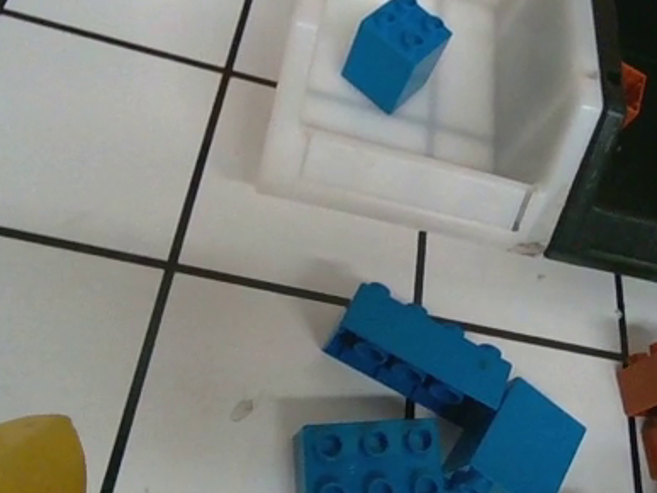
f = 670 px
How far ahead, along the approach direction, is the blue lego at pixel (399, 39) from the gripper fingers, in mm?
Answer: 230 millimetres.
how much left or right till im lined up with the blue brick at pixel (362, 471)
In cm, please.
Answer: 1.5 centimetres to the left.
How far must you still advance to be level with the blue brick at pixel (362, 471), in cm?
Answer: 9.1 centimetres.
